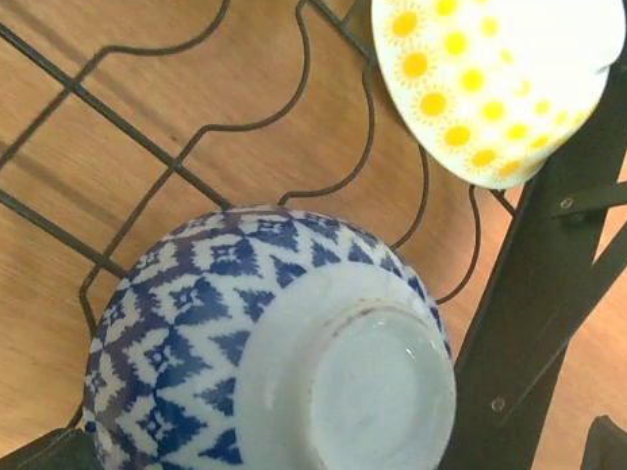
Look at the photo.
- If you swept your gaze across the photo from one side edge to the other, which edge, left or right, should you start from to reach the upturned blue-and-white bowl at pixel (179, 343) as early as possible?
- Left
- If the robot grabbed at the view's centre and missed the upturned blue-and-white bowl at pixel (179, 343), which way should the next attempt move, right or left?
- Left
